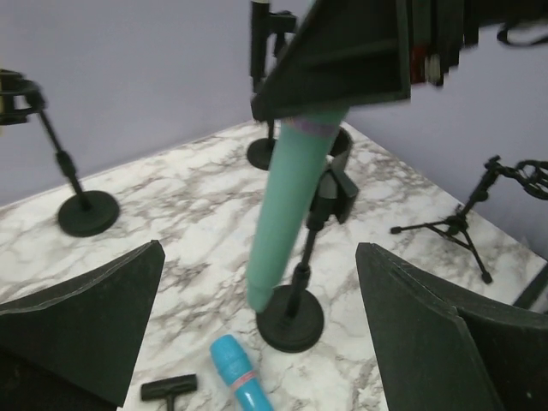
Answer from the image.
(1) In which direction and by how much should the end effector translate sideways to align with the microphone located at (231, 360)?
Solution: 0.053 m left or so.
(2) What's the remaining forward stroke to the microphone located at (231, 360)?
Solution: 0.050 m ahead.
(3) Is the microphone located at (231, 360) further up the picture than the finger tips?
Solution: No.
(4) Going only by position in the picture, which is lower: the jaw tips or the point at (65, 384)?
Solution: In the picture, the point at (65, 384) appears lower than the jaw tips.
